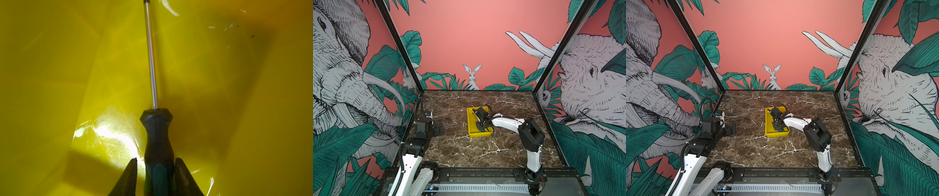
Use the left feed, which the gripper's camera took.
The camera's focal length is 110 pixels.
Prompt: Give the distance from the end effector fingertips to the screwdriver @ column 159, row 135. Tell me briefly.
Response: From the fingertips, the distance to the screwdriver @ column 159, row 135 comes to 25 mm.

